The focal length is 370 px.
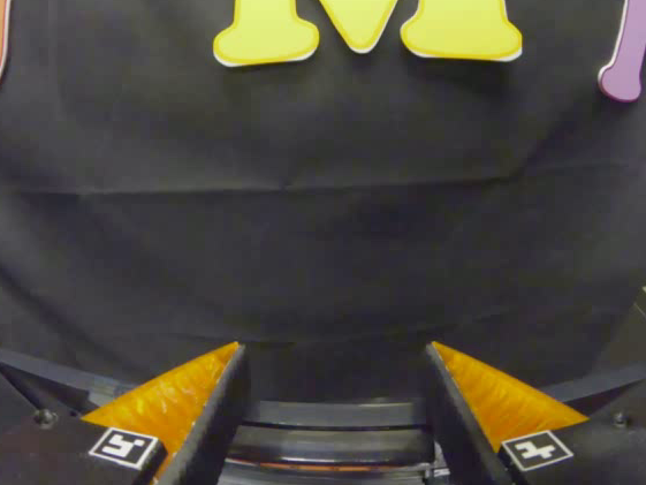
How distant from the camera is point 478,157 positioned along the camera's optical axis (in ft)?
1.423

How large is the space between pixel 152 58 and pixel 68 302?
1.749 feet

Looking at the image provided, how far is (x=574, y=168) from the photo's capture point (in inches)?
17.41

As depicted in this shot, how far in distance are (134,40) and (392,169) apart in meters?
0.373

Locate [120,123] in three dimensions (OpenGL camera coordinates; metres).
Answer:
(-0.261, 0.164, -0.397)

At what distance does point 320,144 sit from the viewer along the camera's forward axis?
42.1 cm

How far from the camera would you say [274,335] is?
0.617 m

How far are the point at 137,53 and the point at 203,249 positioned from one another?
0.314 meters

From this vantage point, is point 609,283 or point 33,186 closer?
point 33,186

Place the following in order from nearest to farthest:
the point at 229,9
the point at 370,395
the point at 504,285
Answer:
the point at 229,9
the point at 504,285
the point at 370,395

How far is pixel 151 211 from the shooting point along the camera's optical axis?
47.1 cm

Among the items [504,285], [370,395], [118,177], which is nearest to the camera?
[118,177]

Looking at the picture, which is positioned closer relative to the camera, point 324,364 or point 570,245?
point 570,245

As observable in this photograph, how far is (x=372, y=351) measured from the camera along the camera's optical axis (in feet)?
2.124

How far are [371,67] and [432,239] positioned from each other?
27.7cm

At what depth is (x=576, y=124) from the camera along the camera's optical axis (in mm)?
403

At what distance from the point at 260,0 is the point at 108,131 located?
0.874 feet

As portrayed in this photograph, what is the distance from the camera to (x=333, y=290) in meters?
0.555

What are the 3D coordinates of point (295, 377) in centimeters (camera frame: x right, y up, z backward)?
(-5.7, -30.8, -69.1)

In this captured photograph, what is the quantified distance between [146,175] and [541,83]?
0.533m

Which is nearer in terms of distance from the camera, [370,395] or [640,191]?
[640,191]

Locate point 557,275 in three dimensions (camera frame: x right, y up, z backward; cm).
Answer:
(40.9, -7.8, -55.7)

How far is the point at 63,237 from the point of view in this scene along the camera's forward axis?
0.496 meters
